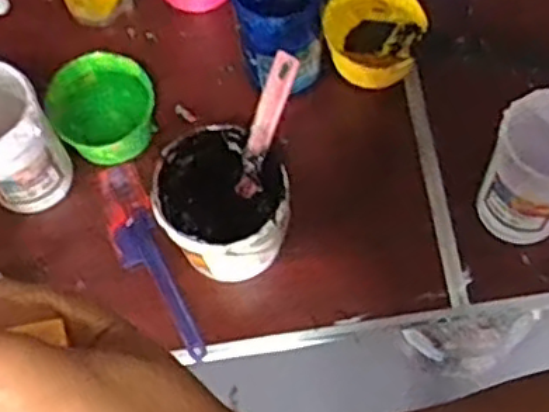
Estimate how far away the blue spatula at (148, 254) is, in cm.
88.4
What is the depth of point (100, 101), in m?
0.88
